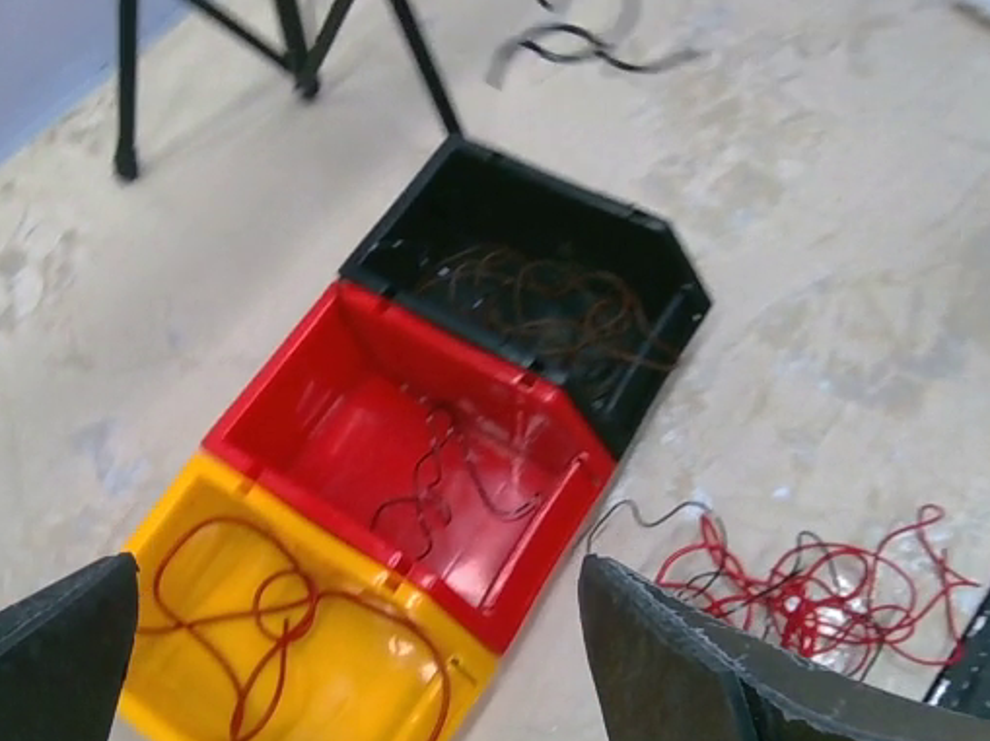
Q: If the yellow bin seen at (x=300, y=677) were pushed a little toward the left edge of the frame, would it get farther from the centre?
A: yes
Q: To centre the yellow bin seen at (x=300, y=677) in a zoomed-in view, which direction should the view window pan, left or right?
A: left
